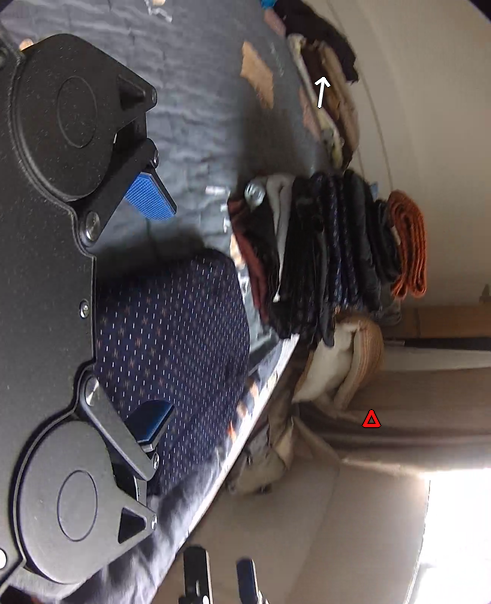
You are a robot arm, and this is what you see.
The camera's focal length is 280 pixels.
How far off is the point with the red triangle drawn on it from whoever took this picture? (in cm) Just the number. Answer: 95.6
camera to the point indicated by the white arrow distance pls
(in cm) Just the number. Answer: 90.9
